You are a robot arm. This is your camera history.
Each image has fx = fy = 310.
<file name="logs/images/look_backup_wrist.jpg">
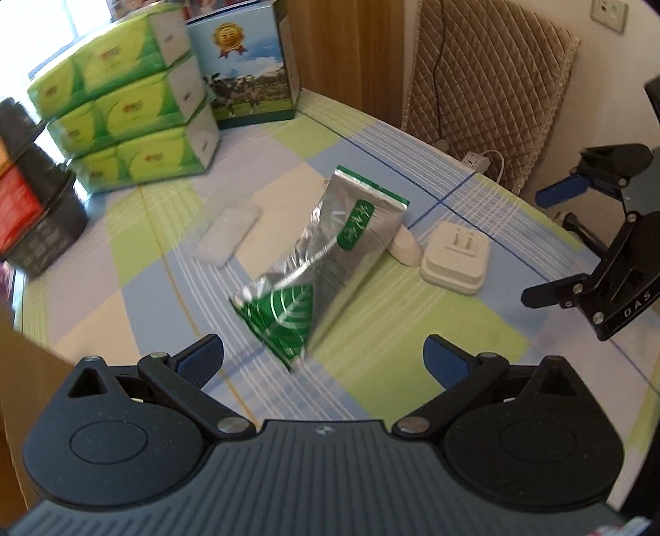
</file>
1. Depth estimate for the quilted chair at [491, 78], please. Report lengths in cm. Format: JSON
{"value_cm": 56.7}
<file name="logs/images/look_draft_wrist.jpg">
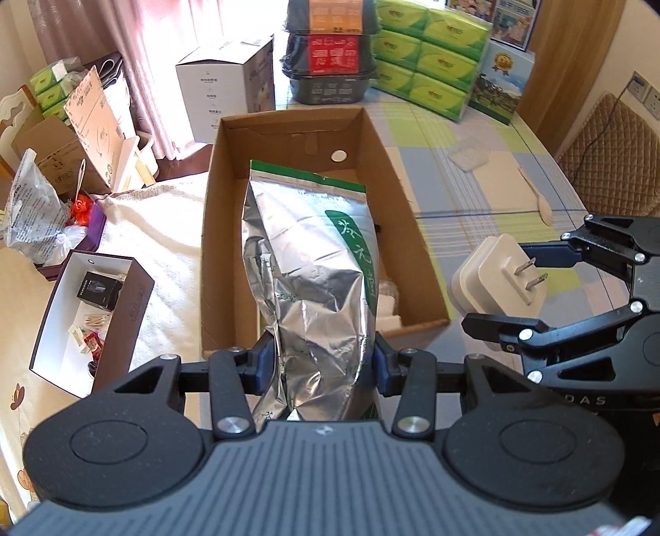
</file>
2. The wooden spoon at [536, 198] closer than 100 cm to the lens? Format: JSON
{"value": true}
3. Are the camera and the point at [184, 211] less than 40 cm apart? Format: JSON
{"value": false}
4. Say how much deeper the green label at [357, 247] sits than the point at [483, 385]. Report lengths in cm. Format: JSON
{"value_cm": 7.1}
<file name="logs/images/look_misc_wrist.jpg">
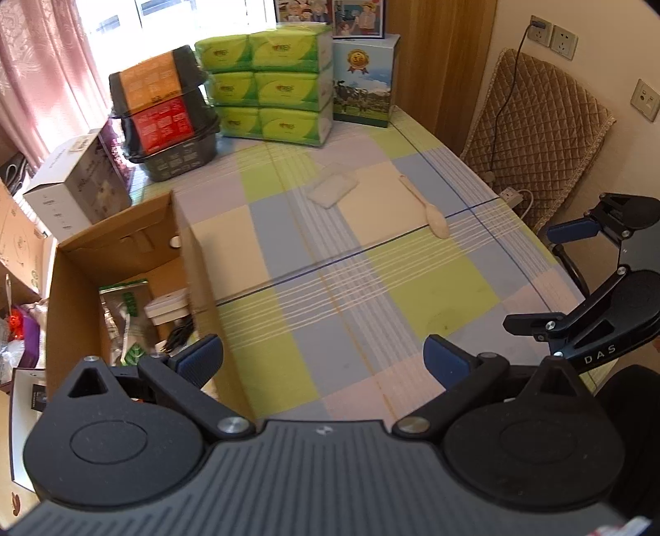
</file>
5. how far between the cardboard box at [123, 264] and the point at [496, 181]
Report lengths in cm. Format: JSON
{"value_cm": 109.0}
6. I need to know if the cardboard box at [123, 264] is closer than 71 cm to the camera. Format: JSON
{"value": true}
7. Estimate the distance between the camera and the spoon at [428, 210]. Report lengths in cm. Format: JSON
{"value_cm": 48.9}
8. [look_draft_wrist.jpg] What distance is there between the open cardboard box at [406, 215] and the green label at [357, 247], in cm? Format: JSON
{"value_cm": 19.4}
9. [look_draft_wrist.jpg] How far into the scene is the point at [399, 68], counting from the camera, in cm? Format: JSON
{"value_cm": 59.3}
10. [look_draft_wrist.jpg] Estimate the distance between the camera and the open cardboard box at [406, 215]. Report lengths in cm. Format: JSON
{"value_cm": 31.7}
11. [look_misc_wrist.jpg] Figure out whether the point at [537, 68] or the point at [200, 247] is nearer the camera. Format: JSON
{"value": "point at [200, 247]"}
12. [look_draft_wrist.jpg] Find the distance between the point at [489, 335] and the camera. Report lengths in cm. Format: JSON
{"value_cm": 15.3}
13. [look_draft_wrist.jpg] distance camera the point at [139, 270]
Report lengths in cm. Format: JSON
{"value_cm": 62.1}
